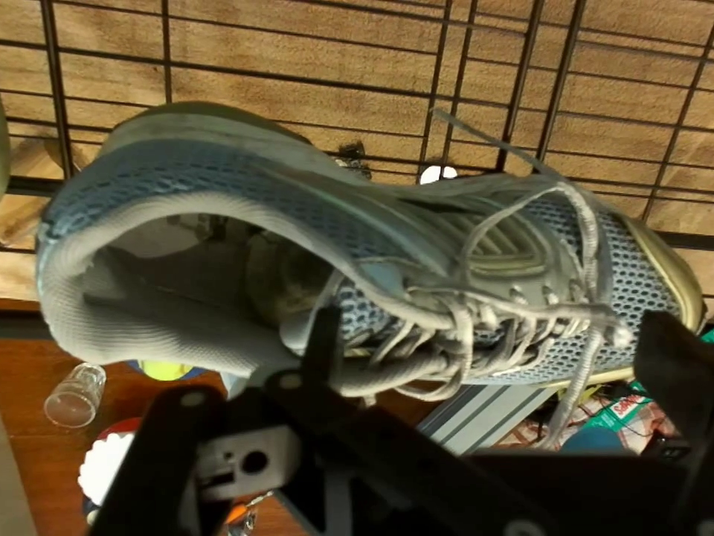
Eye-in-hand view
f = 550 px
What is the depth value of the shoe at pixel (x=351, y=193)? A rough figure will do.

About 18 cm

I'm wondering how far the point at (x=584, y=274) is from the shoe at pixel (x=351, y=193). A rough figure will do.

About 10 cm

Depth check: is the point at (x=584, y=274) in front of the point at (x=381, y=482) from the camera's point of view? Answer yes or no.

No

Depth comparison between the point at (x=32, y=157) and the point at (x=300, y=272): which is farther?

The point at (x=32, y=157)

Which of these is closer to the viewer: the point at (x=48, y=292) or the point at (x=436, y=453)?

The point at (x=436, y=453)

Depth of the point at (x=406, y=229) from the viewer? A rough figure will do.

About 17 cm

